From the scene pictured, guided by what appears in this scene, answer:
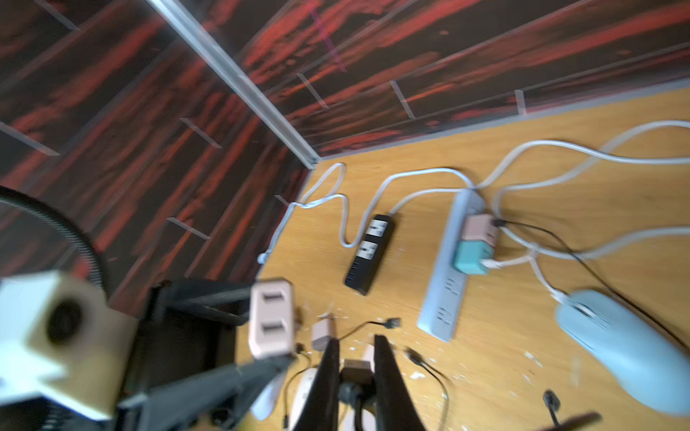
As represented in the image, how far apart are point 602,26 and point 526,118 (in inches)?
5.97

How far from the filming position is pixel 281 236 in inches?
30.57

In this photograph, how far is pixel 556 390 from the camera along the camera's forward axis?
0.268 metres

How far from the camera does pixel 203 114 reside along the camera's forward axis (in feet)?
2.235

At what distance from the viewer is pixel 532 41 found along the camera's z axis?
1.280 feet

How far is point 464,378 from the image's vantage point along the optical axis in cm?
32.1

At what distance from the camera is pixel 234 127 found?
747 mm

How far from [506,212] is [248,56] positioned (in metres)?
0.709

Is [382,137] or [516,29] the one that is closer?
[516,29]

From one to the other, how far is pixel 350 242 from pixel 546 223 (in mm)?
366

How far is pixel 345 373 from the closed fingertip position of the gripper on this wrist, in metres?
0.018

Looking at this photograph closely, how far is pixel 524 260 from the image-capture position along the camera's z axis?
1.139 feet

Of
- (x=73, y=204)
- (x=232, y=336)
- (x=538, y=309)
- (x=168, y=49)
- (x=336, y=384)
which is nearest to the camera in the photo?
(x=336, y=384)

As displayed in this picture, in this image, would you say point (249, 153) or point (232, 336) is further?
point (249, 153)

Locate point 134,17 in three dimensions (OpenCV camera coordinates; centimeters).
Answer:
(-50.8, -43.2, 56.9)

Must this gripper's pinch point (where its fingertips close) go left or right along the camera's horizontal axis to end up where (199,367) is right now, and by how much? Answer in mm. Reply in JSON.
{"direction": "left", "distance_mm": 103}

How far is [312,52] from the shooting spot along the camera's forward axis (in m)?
0.559

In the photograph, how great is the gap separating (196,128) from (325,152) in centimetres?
40.7

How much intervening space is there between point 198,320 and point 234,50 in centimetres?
71.0

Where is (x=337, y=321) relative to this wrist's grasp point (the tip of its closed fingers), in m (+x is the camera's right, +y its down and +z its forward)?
(-0.024, 0.152, 0.388)

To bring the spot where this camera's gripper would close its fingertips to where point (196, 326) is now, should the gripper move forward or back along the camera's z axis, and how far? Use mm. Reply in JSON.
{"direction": "forward", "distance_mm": 78}

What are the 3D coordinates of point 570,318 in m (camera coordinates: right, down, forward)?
(0.246, 0.109, 0.268)

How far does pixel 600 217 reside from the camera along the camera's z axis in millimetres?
321

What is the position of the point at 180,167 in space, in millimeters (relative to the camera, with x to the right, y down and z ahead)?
(-452, -115, 646)

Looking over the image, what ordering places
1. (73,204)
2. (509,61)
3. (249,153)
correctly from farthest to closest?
(249,153) > (73,204) > (509,61)

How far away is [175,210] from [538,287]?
0.791 metres

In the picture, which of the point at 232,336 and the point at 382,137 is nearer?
the point at 232,336
